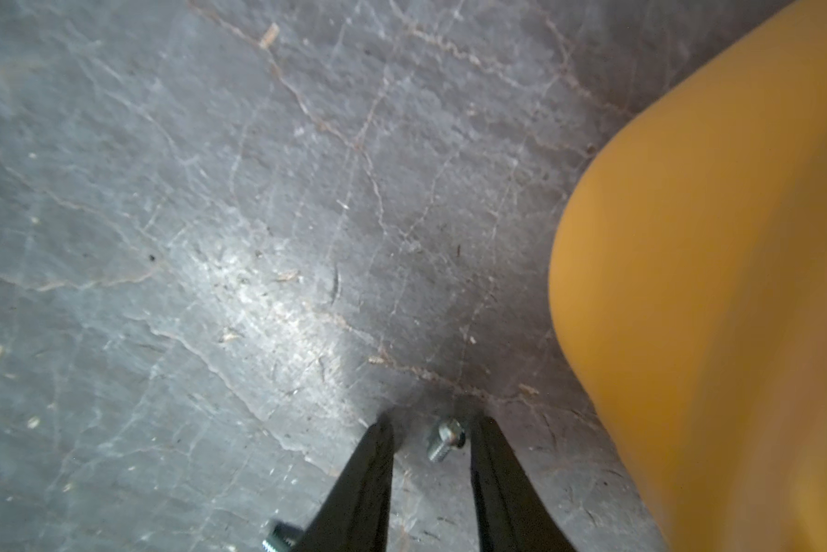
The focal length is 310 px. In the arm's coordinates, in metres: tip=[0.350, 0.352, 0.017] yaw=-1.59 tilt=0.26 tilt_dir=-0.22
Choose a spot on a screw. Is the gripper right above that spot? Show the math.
Screw: at (450, 439)
Going straight down, the gripper lands at: (435, 444)
Error right in the image ≈ 0.004 m
Error up in the image ≈ 0.003 m
Image right, in the arm's axes = (cos(yaw), sin(yaw)) = (cos(-1.59), sin(-1.59)) = (-0.019, -1.000)
Image up, in the arm's axes = (-sin(yaw), cos(yaw)) = (1.000, -0.019)
Move = error right * image right + error up * image up = 0.004 * (-0.019, -1.000) + 0.003 * (1.000, -0.019) = (0.003, -0.004) m
Target = tip + move = (0.350, 0.352) + (0.003, -0.004) = (0.353, 0.348) m
Length of the move = sqrt(0.003^2 + (-0.004)^2) = 0.005 m
Lined up (within 0.02 m)? 0.005 < 0.02, so yes
